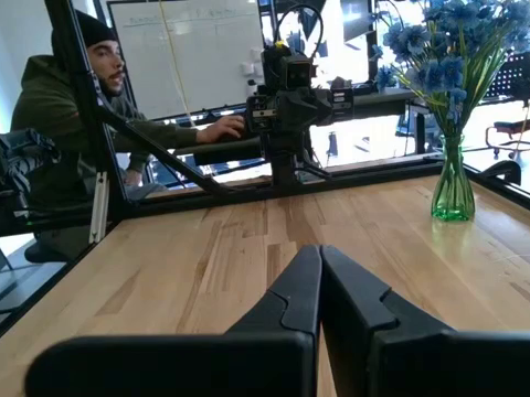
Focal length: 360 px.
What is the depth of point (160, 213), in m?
0.764
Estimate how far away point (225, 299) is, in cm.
43.2
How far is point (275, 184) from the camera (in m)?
0.761
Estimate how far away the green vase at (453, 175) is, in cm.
55.1
